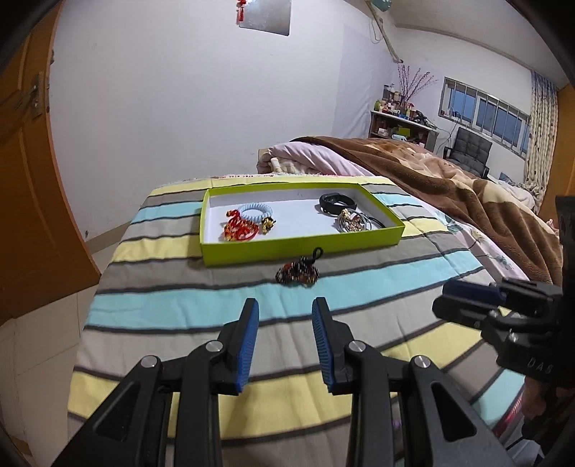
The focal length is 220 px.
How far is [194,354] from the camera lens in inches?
2.79

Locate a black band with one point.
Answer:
[338,203]

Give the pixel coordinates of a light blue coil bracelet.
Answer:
(254, 211)

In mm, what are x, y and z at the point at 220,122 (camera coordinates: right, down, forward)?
(-379, -741, 1130)

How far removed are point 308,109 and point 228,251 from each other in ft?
5.43

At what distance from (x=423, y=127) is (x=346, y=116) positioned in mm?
809

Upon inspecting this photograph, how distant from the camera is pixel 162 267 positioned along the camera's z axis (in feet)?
0.77

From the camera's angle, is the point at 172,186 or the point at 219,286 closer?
the point at 219,286

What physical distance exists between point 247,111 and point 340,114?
99.2 centimetres

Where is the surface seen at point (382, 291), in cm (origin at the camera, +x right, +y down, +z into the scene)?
(11.2, 5.1, 23.3)

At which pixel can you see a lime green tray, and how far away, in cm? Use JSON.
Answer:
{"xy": [302, 243], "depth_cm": 25.3}

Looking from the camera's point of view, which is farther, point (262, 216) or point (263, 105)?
point (263, 105)

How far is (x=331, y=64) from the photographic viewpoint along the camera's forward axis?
1.33m

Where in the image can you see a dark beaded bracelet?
[297, 274]

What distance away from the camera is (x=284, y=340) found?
0.597 feet

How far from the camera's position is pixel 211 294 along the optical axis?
0.705 ft

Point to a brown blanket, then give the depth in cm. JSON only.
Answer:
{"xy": [467, 194], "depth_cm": 57.1}

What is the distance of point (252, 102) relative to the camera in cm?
118.0

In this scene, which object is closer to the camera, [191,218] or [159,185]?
[191,218]

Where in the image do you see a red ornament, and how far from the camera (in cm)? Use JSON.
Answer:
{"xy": [239, 228], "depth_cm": 29.2}

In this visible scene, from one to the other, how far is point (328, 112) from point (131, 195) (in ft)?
5.37

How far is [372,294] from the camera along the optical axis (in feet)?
0.75

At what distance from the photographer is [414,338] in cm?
18.2
